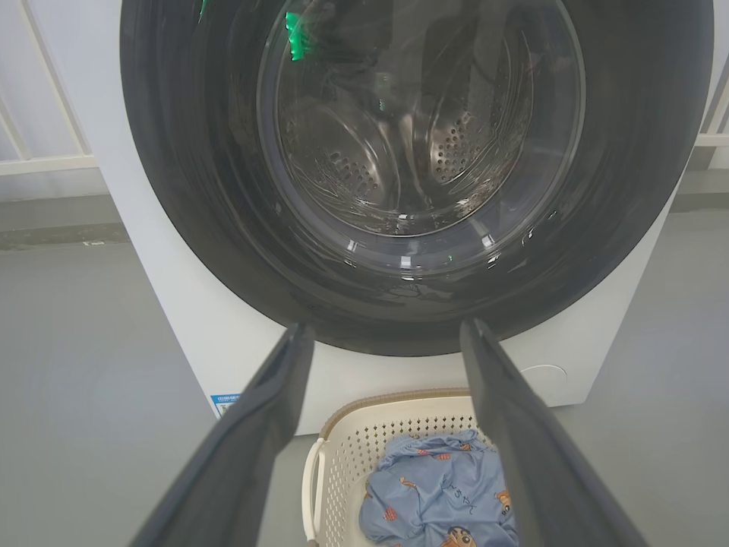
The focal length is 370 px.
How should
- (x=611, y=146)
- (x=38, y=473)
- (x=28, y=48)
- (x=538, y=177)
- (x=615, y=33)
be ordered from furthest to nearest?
(x=28, y=48)
(x=38, y=473)
(x=538, y=177)
(x=611, y=146)
(x=615, y=33)

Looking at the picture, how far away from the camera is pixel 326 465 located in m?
0.453

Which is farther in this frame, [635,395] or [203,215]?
[635,395]

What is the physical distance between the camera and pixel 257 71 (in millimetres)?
311

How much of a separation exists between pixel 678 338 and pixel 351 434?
69.4 centimetres

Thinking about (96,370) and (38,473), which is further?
(96,370)

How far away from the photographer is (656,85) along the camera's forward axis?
284 millimetres

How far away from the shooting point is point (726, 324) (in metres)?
0.732

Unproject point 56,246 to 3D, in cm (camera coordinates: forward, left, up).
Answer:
(114.9, 89.4, 7.9)

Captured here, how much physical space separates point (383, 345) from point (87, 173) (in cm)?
121.8

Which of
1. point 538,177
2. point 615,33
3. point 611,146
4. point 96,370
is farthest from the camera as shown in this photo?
point 96,370

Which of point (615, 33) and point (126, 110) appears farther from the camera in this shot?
point (126, 110)

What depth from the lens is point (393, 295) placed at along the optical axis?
1.385 feet

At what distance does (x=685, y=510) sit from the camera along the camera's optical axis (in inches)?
18.45

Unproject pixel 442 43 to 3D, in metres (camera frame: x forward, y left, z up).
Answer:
(0.333, -0.071, 0.210)

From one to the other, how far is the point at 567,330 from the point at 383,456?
31.1cm

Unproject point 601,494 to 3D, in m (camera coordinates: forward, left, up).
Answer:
(0.058, -0.038, -0.036)

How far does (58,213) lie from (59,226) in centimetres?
9.4

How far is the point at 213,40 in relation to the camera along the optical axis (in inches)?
11.22

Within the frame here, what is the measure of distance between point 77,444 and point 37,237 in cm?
74.7

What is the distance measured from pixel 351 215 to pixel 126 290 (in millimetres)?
781

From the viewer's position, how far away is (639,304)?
0.804 metres

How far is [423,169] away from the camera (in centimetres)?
42.1
